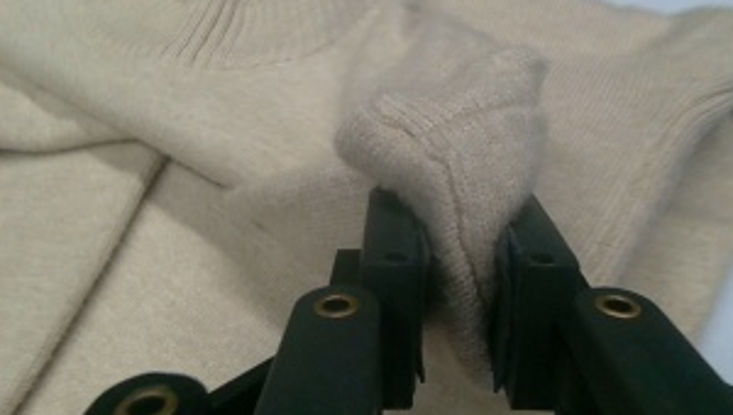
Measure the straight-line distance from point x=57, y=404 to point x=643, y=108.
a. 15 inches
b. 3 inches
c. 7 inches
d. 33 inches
c
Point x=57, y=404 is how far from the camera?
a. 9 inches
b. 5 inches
b
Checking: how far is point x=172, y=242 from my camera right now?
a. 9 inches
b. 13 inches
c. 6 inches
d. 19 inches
c
